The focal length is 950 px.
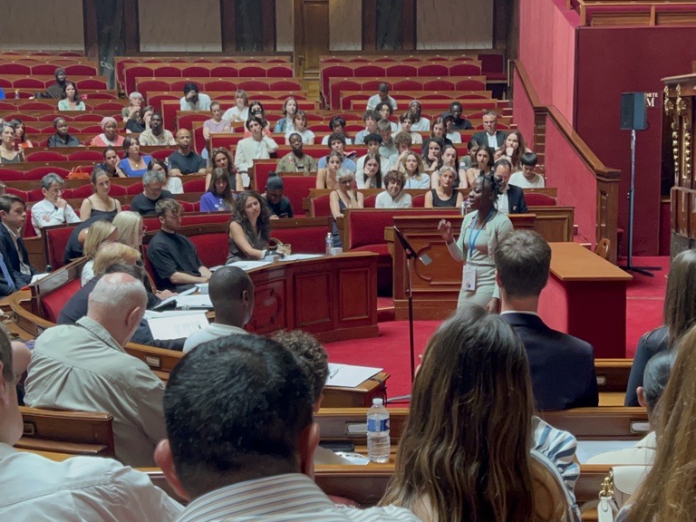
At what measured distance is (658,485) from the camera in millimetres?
1492

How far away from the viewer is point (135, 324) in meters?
3.11

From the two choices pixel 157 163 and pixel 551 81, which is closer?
pixel 157 163

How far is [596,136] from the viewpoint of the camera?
405 inches

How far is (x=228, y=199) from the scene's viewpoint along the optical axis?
774cm

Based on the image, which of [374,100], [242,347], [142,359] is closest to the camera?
[242,347]

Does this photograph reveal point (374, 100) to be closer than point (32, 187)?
No

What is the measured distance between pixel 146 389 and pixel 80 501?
50.9 inches

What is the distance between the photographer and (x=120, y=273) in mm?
3076

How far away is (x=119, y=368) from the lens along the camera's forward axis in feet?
9.21

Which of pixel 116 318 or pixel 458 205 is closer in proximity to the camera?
pixel 116 318

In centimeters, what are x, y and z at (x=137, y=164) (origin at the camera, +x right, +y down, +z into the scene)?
(-210, -96, 954)

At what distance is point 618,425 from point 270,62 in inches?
542

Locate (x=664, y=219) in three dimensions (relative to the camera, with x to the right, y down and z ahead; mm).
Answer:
(3383, -440, 10179)

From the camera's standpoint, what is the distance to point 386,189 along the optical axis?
8264mm

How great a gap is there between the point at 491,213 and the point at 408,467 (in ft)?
12.1

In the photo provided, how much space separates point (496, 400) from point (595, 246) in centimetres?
762

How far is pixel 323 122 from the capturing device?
485 inches

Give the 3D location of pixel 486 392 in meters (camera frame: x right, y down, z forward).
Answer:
(0.23, 0.22, 1.60)

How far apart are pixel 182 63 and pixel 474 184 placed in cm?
1103

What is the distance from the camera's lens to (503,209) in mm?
7576

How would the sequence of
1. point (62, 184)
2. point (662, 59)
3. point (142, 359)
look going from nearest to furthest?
point (142, 359) → point (62, 184) → point (662, 59)

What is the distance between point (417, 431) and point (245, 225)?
5235mm
